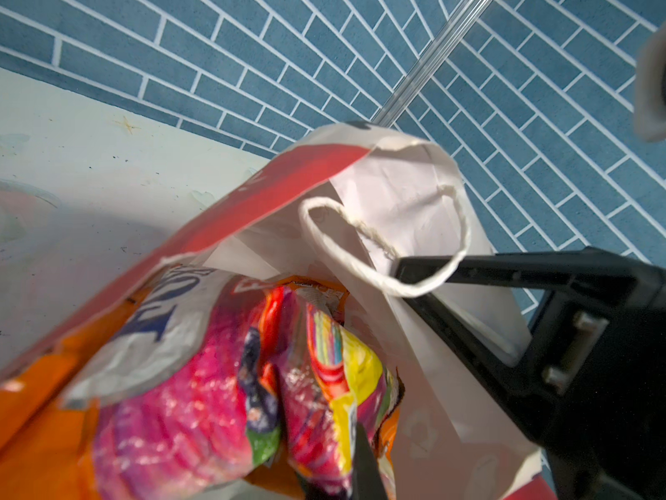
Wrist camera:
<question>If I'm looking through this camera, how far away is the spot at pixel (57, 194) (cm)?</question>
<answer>29.0 centimetres</answer>
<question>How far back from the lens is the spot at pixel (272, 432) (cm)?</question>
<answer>6.9 centimetres</answer>
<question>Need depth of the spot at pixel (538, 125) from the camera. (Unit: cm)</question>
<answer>54.7 centimetres</answer>
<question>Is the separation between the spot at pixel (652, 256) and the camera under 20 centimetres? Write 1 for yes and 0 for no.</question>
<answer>0</answer>
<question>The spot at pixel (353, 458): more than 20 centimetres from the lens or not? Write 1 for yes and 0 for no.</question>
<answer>0</answer>
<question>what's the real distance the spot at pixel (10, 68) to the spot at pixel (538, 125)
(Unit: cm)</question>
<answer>79.7 centimetres</answer>
